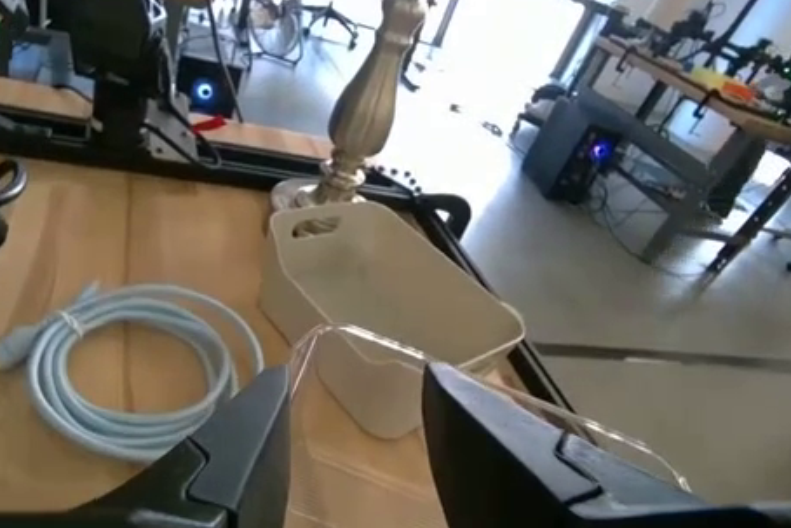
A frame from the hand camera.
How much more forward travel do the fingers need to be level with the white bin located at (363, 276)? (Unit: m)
0.415
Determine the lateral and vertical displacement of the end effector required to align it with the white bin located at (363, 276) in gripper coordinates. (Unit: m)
right by 0.033 / down by 0.114
